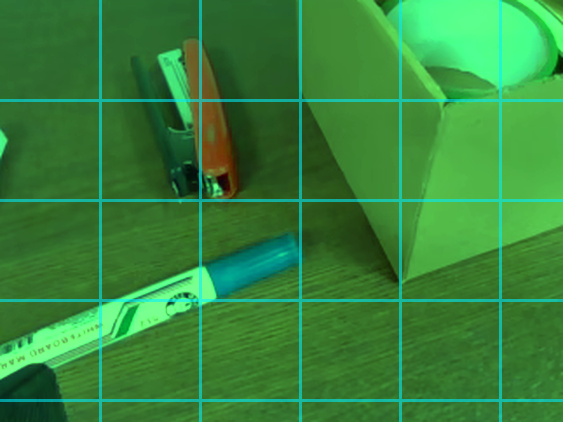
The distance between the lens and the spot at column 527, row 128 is 17.6 centimetres.
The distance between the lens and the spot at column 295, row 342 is 22.7 centimetres.
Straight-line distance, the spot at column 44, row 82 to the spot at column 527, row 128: 26.5 centimetres.
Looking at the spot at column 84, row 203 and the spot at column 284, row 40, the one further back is the spot at column 284, row 40.
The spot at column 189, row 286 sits 22.9 centimetres from the camera.
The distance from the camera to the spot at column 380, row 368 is 21.8 centimetres.
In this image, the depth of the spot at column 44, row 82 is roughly 33.0 centimetres.
